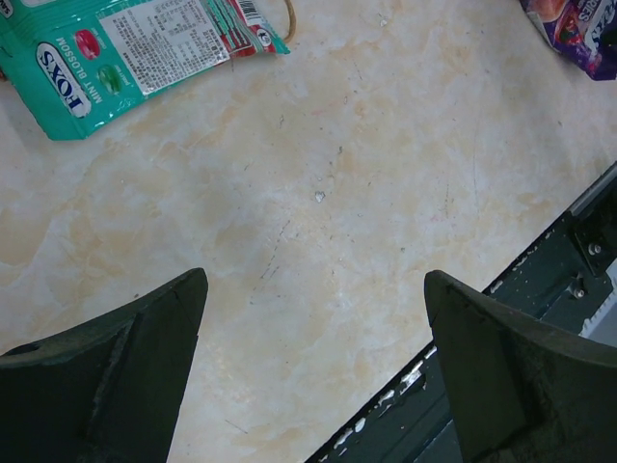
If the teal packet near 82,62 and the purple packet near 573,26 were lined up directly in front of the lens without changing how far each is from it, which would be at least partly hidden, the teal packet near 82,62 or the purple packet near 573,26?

The purple packet

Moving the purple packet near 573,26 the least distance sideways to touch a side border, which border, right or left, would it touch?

Right

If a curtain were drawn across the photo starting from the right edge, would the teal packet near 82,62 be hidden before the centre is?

No

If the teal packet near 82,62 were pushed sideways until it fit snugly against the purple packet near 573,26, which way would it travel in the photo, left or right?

Right

